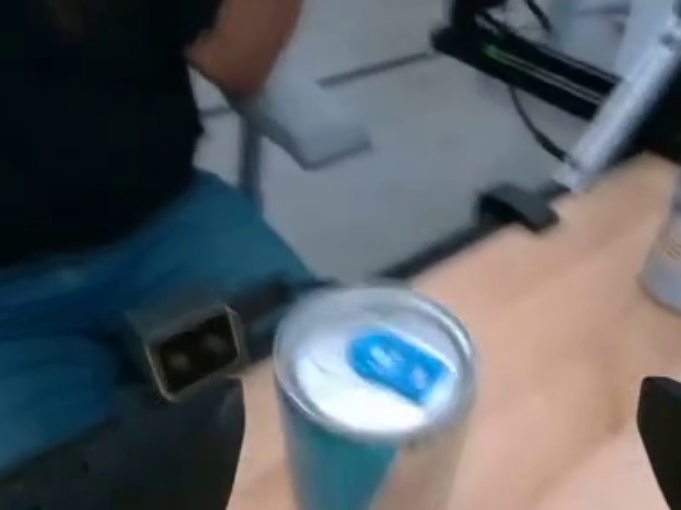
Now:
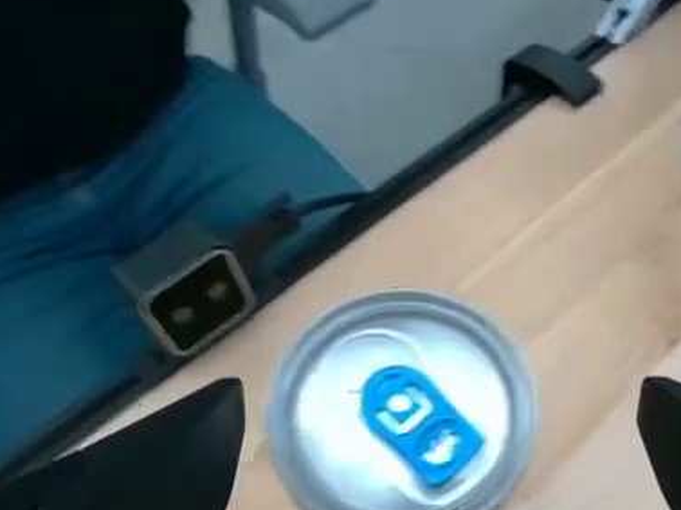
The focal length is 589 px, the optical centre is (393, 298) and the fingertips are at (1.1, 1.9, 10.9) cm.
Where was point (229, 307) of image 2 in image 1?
[220, 360]
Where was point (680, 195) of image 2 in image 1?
[621, 312]
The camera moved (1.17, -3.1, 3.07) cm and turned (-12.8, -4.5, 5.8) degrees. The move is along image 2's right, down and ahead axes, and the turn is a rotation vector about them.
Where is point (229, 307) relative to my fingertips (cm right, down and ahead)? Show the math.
Match in image 1: (220, 360)
Lens distortion: small
Corrected for the turn = (220, 360) rotated by (12.8, 4.5, -5.8) degrees = (270, 243)
Disparity in y = 243 − 307 = -64 px
Pixels from centre = 243 − 298 = -55 px
Depth = (focal length × move down − pixels from centre × move ahead) / disparity = (589 × (-3.1) − (-55) × 3.07) / (-64) = (-1825.9 − (-168.85)) / (-64) = -1657.05 / (-64) = 25.9 cm
Right of the camera = (x − centre x) × depth / focal length = (229 − 393) × 25.9 / 589 = -7.2 cm
Down from the camera = (y − centre y) × depth / focal length = (307 − 298) × 25.9 / 589 = 0.4 cm
From the fingertips = (right, down, depth) − fingertips = (-7.2, 0.4, 25.9) − (1.1, 1.9, 10.9) = (-8.3, -1.5, 15.0) cm
Between the fingers? no
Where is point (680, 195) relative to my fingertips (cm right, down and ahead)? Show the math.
Match in image 1: (621, 312)
Lens distortion: small
Corrected for the turn = (621, 312) rotated by (12.8, 4.5, -5.8) degrees = (676, 150)
Disparity in y = 150 − 195 = -45 px
Pixels from centre = 150 − 298 = -148 px
Depth = (focal length × move down − pixels from centre × move ahead) / disparity = (589 × (-3.1) − (-148) × 3.07) / (-45) = (-1825.9 − (-454.36)) / (-45) = -1371.54 / (-45) = 30.5 cm
Right of the camera = (x − centre x) × depth / focal length = (680 − 393) × 30.5 / 589 = 14.9 cm
Down from the camera = (y − centre y) × depth / focal length = (195 − 298) × 30.5 / 589 = -5.3 cm
From the fingertips = (right, down, depth) − fingertips = (14.9, -5.3, 30.5) − (1.1, 1.9, 10.9) = (13.8, -7.2, 19.6) cm
Between the fingers? no
